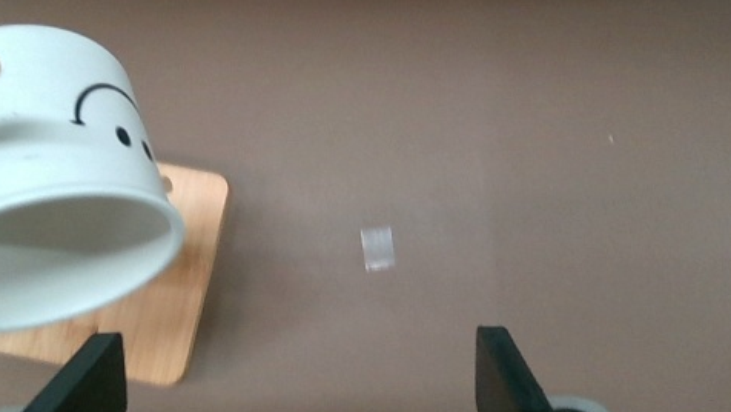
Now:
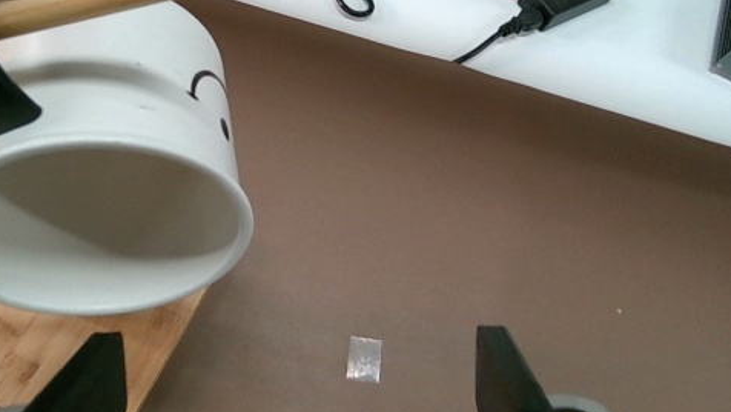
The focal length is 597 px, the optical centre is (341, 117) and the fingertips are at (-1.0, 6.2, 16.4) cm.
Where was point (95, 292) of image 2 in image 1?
[78, 294]
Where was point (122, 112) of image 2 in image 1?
[8, 172]
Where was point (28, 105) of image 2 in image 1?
out of view
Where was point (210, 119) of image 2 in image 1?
[102, 137]
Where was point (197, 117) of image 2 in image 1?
[86, 143]
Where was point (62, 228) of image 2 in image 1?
[34, 247]
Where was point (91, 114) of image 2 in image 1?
out of view
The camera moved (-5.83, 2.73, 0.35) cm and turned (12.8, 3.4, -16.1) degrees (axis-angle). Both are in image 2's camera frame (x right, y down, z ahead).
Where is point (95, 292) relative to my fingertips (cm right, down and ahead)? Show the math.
Match in image 1: (78, 294)
Lens distortion: small
Without the rotation = (78, 294) rotated by (-12.8, -3.4, 16.1) degrees = (-54, 360)
Parallax in x = -54 − 95 = -149 px
Pixels from centre = -54 − 341 = -395 px
Depth = (focal length × move right − pixels from centre × move ahead) / parallax = (597 × (-5.83) − (-395) × 0.35) / (-149) = (-3480.51 − (-138.25)) / (-149) = -3342.26 / (-149) = 22.4 cm
Right of the camera = (x − centre x) × depth / focal length = (95 − 341) × 22.4 / 597 = -9.2 cm
Down from the camera = (y − centre y) × depth / focal length = (292 − 117) × 22.4 / 597 = 6.6 cm
Offset = (right, down, depth) − fingertips = (-9.2, 6.6, 22.4) − (-1.0, 6.2, 16.4) = (-8.2, 0.4, 6.0) cm
Between the fingers? no
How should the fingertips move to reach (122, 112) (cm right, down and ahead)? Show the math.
Match in image 1: (8, 172)
Lens distortion: small
Without the rotation = (8, 172) rotated by (-12.8, -3.4, 16.1) degrees = (-72, 206)
Parallax in x = -72 − 122 = -194 px
Pixels from centre = -72 − 341 = -413 px
Depth = (focal length × move right − pixels from centre × move ahead) / parallax = (597 × (-5.83) − (-413) × 0.35) / (-194) = (-3480.51 − (-144.55)) / (-194) = -3335.96 / (-194) = 17.2 cm
Right of the camera = (x − centre x) × depth / focal length = (122 − 341) × 17.2 / 597 = -6.3 cm
Down from the camera = (y − centre y) × depth / focal length = (112 − 117) × 17.2 / 597 = -0.1 cm
Offset = (right, down, depth) − fingertips = (-6.3, -0.1, 17.2) − (-1.0, 6.2, 16.4) = (-5.3, -6.3, 0.8) cm
Between the fingers? no
